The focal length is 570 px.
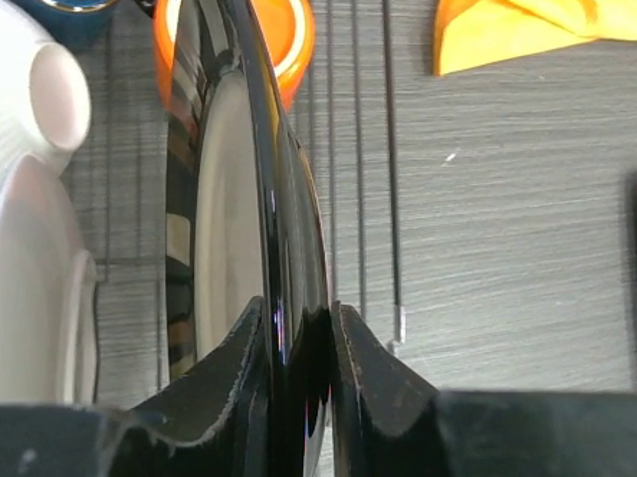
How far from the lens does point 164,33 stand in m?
0.28

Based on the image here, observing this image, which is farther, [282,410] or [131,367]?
[131,367]

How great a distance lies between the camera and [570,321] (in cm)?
45.1

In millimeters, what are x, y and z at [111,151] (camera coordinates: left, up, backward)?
(136, 57, -370)

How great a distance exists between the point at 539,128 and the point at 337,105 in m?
0.17

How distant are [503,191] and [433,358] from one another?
142 mm

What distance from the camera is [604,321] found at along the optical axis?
0.46 meters

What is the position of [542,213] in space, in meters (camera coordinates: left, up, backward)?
(-0.180, 0.020, -0.453)

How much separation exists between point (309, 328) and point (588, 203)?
0.41 meters

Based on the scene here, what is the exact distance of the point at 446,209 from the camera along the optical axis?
431mm

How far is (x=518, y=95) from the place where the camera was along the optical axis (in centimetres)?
45.6

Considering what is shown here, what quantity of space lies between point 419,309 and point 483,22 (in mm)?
233

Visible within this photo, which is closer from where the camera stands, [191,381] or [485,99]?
[191,381]

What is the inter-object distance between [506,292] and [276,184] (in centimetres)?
36.2

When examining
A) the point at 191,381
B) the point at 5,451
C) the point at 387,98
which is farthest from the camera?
the point at 387,98

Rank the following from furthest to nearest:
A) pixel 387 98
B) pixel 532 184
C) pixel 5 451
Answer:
pixel 532 184 → pixel 387 98 → pixel 5 451

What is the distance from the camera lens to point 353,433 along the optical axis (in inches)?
2.74

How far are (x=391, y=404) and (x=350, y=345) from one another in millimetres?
27

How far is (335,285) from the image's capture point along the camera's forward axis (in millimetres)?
402

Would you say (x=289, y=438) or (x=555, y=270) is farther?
(x=555, y=270)

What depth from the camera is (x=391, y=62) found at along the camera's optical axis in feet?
1.41

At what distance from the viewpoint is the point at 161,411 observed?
0.243ft

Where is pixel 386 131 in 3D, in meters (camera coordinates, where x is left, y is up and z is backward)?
(-0.050, 0.080, -0.423)
